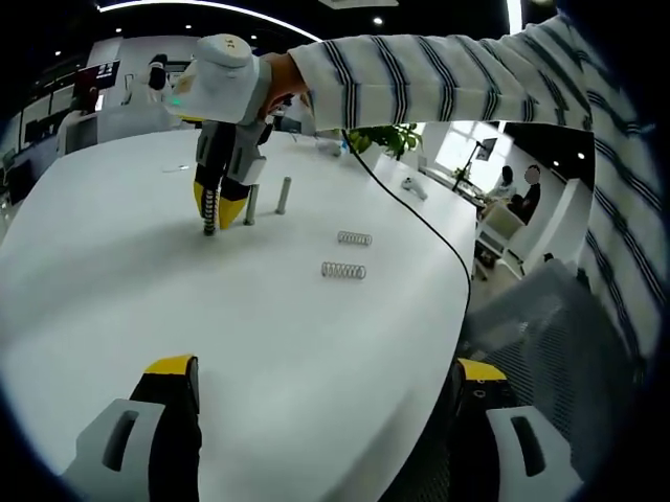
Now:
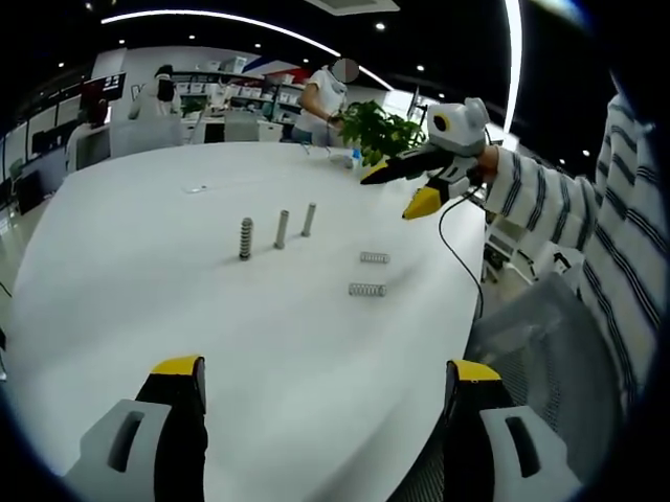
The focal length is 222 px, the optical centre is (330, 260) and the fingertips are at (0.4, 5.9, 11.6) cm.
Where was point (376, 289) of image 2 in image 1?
[354, 270]
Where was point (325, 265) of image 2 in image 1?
[297, 242]
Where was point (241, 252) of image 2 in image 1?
[206, 226]
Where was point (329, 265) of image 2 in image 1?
[302, 243]
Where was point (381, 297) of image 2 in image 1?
[359, 279]
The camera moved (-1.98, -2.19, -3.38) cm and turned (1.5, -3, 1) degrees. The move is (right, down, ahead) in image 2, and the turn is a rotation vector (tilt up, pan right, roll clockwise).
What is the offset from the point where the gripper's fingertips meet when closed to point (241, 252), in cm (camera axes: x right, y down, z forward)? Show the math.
In image 1: (206, 226)
Lens distortion: too large to triangulate
Depth ~ 27.8 cm
Right of the camera ~ -11.8 cm
Down from the camera ~ -1.1 cm
From the fingertips = (right, down, depth) - fingertips = (-11.8, -1.1, 27.8) - (0.4, 5.9, 11.6) = (-12.2, -7.0, 16.2) cm
Would closing now pinch that exact spot? no
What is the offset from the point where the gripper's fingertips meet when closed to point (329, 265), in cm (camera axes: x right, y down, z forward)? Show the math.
In image 1: (302, 243)
Lens distortion: small
Corrected for the turn = (302, 243) rotated by (-1.5, 3, -1) degrees = (314, 249)
Parallax in y = 249 - 265 = -16 px
Pixels from centre = 249 - 260 = -11 px
Depth = (focal length * move down - pixels from centre * move ahead) / parallax = (222 * (-2.19) - (-11) * (-3.38)) / (-16) = (-486.18 - 37.18) / (-16) = -523.36 / (-16) = 32.7 cm
Right of the camera = (x - centre x) * depth / focal length = (329 - 330) * 32.7 / 222 = -0.1 cm
Down from the camera = (y - centre y) * depth / focal length = (265 - 260) * 32.7 / 222 = 0.7 cm
From the fingertips = (right, down, depth) - fingertips = (-0.1, 0.7, 32.7) - (0.4, 5.9, 11.6) = (-0.5, -5.2, 21.1) cm
Would closing now pinch that exact spot? no
